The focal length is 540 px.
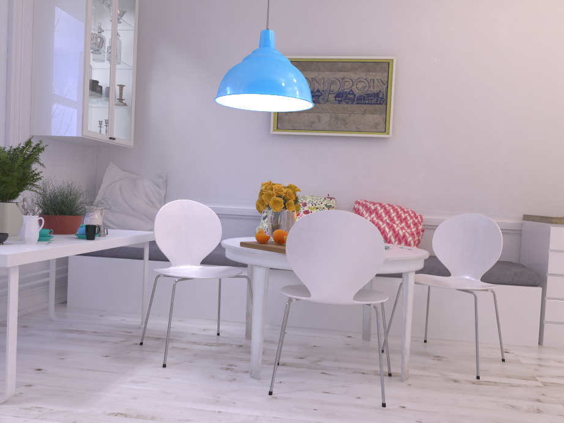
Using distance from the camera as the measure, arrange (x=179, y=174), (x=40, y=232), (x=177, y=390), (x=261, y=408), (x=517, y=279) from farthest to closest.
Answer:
(x=179, y=174)
(x=517, y=279)
(x=40, y=232)
(x=177, y=390)
(x=261, y=408)

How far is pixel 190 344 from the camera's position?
3158 millimetres

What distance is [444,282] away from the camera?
125 inches

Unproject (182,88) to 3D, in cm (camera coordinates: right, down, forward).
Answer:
(-84, -104, 459)

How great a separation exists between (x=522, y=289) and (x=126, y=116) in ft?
10.5

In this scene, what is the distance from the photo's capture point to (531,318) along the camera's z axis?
3473 mm

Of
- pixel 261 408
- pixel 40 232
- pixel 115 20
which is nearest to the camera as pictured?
pixel 261 408

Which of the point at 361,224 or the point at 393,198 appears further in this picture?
the point at 393,198

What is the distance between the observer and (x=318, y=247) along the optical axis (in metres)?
2.34

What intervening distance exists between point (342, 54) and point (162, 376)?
2.93 meters

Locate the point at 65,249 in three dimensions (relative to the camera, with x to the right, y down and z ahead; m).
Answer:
(-0.98, 0.17, 2.46)

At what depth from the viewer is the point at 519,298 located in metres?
3.48

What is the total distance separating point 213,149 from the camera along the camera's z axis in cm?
456

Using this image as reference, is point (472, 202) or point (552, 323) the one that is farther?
point (472, 202)

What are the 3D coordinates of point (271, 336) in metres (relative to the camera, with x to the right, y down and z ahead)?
(-0.06, 0.79, 3.44)

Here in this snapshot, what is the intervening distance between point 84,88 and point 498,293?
3093mm

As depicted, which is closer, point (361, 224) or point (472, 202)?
point (361, 224)

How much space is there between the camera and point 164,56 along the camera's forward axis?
15.1 feet

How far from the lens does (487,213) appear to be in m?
4.22

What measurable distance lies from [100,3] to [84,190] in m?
1.51

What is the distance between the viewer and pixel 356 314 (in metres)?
3.65

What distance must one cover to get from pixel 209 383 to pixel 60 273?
88.4 inches

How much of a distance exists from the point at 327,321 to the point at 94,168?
8.04ft
